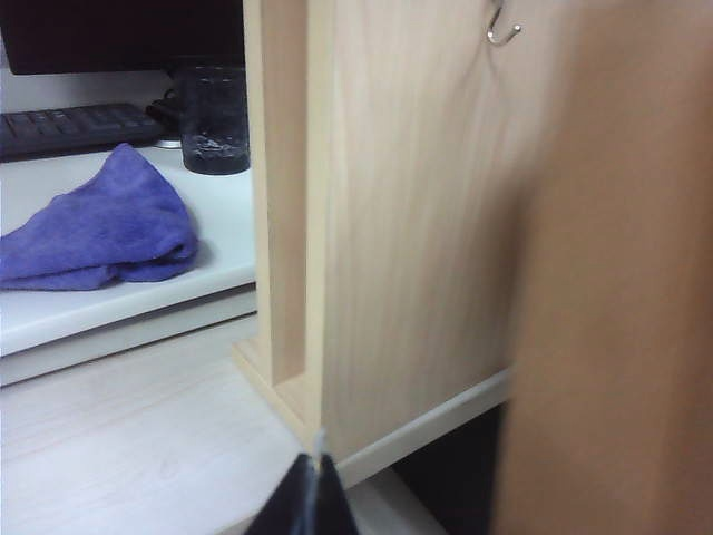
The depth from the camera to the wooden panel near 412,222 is 25 cm.
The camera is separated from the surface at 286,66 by 25 cm.
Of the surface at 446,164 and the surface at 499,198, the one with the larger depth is the surface at 499,198.
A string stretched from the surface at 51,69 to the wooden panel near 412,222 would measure 52 cm.
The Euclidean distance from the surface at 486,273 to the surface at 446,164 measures 9 cm.
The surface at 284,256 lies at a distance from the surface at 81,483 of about 17 cm.
